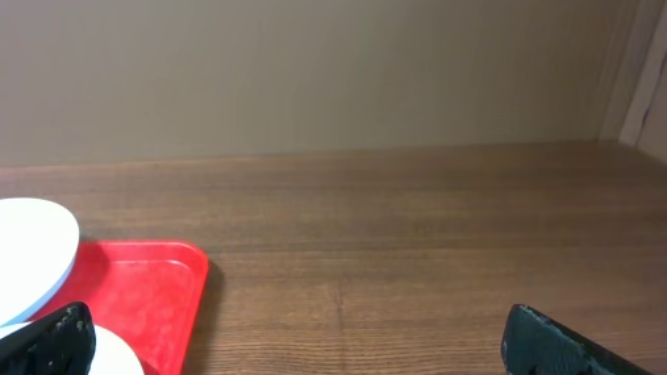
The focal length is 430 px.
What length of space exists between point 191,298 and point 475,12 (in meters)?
0.487

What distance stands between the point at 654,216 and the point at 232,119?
0.512 meters

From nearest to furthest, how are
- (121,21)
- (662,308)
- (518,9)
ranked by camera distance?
1. (662,308)
2. (121,21)
3. (518,9)

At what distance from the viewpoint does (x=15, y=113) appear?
54.2 cm

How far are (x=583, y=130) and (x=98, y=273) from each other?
67.6 cm

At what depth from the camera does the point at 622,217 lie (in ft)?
1.588

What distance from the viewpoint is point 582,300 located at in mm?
370

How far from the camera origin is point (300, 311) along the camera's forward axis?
1.145ft

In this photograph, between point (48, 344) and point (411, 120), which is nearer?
point (48, 344)

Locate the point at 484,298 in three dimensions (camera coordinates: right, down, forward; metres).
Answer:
(0.124, 0.091, 0.369)

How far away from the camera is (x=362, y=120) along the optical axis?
0.611 m

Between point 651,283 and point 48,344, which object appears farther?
point 651,283

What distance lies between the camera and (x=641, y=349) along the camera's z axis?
0.328 metres

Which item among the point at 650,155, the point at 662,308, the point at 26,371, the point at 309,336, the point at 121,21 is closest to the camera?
the point at 26,371

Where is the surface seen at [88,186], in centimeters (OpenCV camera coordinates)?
(-31.5, -0.1, 52.4)

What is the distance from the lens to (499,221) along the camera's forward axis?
1.542ft

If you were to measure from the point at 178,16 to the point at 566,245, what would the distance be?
506mm

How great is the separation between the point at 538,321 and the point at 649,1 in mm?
678

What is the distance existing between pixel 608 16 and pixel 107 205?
2.254 feet

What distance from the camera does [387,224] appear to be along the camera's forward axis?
0.462 m

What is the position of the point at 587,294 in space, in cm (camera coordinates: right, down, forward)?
(21.0, 8.8, 37.6)

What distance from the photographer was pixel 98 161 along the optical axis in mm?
588

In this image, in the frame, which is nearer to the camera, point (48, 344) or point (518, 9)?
point (48, 344)
